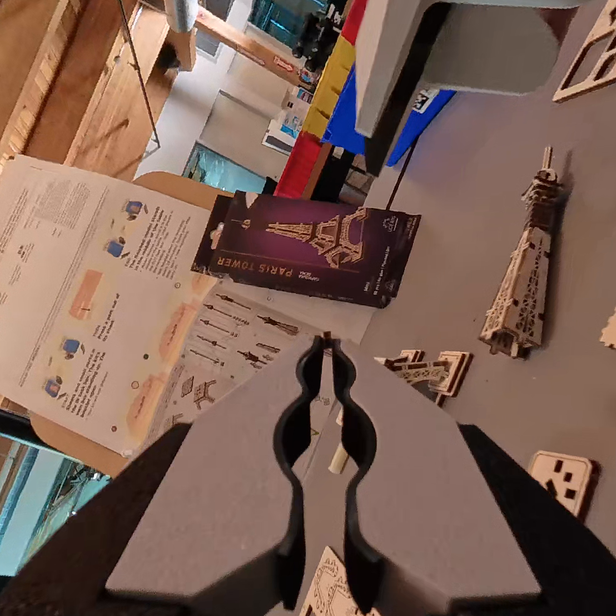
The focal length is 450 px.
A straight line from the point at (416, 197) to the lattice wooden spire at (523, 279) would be 30.0 centimeters long.
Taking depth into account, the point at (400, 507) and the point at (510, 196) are 25.5 centimeters apart.
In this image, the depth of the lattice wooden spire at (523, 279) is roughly 20.0 centimeters.
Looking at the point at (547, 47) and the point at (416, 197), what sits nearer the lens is the point at (547, 47).
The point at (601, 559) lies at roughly 6.2 centimeters from the camera.
